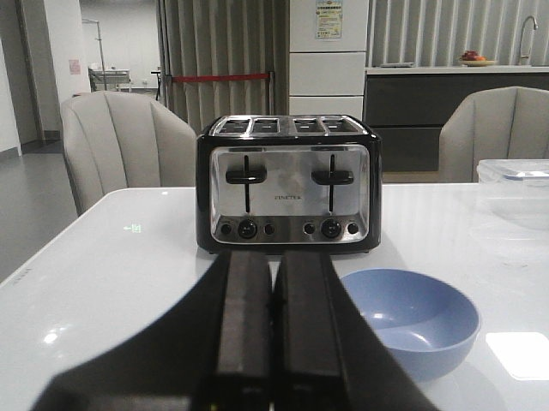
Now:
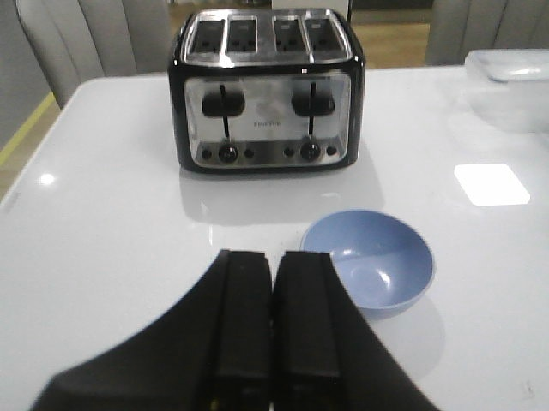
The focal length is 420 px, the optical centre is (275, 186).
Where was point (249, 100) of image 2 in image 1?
[271, 171]
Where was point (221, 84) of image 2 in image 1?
[245, 154]
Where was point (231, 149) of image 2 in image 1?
[251, 223]
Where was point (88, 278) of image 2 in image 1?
[84, 340]
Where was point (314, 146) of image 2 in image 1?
[335, 223]
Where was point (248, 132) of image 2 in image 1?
[268, 206]
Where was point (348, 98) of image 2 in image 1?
[367, 171]
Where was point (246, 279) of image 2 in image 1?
on the gripper
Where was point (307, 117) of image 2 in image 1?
[327, 189]
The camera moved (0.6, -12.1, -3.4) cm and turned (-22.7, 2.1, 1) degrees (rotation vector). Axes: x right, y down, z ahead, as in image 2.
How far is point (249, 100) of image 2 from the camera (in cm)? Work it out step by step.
Match in image 1: (271, 171)
Lens distortion: small
Corrected for the turn = (271, 171) rotated by (22.7, -2.1, -1) degrees = (252, -7)
Parallax in y = -7 − 100 = -107 px
Pixels from centre = -7 − 186 = -193 px
Depth = (focal length × move down − pixels from centre × move ahead) ÷ parallax = (420 × (-12.1) − (-193) × (-3.4)) ÷ (-107) = (-5082 − 656.2) ÷ (-107) = -5738.2 ÷ (-107) = 53.6 cm
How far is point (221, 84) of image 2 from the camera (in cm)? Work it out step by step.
Match in image 1: (245, 154)
Lens distortion: small
Corrected for the turn = (245, 154) rotated by (22.7, -2.1, -1) degrees = (223, -28)
Parallax in y = -28 − 84 = -112 px
Pixels from centre = -28 − 186 = -214 px
Depth = (focal length × move down − pixels from centre × move ahead) ÷ parallax = (420 × (-12.1) − (-214) × (-3.4)) ÷ (-112) = (-5082 − 727.6) ÷ (-112) = -5809.6 ÷ (-112) = 51.9 cm
